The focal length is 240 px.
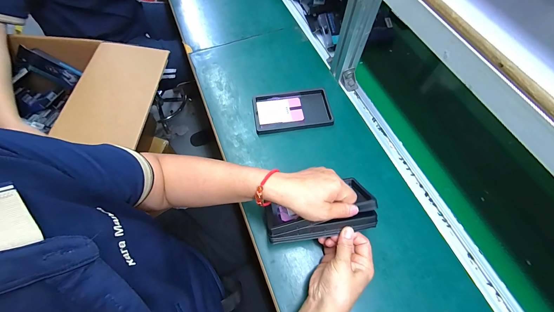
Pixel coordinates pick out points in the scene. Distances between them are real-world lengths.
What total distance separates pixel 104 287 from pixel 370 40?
671 millimetres

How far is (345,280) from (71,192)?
314 mm

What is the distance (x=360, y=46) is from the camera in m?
0.48

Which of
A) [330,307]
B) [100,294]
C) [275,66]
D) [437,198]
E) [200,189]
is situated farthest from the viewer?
[275,66]

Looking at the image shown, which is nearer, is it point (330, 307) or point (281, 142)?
point (330, 307)

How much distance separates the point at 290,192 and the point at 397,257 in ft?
0.75

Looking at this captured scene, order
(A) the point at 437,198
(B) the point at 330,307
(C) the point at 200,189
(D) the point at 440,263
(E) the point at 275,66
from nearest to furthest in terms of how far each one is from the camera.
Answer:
(B) the point at 330,307
(C) the point at 200,189
(D) the point at 440,263
(A) the point at 437,198
(E) the point at 275,66

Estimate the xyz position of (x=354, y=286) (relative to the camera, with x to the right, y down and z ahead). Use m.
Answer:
(0.099, 0.167, 0.312)

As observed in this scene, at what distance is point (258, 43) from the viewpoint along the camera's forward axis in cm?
61.3

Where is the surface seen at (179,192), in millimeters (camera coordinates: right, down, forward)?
(-144, 54, 359)

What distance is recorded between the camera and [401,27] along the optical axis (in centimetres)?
65.5

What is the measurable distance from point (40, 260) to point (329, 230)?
302mm

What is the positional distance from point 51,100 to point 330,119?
0.84 meters

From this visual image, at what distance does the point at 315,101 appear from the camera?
1.723 ft

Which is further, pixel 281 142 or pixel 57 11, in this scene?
pixel 57 11

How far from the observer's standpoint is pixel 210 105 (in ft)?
1.72

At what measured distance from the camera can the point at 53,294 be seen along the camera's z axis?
0.543 feet

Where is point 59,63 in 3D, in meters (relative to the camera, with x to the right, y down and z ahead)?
(-0.609, -0.259, 0.679)

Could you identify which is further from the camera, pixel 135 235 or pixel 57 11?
pixel 57 11

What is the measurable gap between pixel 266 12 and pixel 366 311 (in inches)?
28.35

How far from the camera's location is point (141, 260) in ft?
0.80

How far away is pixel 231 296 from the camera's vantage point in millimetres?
429

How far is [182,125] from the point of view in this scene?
1.36 metres
